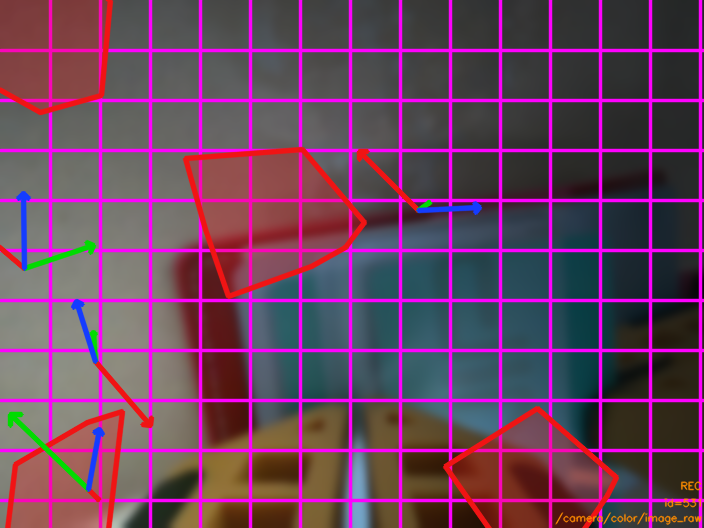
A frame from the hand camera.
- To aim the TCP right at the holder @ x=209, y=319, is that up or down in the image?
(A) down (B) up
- (B) up
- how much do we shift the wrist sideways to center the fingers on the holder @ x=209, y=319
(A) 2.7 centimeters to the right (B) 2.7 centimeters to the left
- (B) 2.7 centimeters to the left
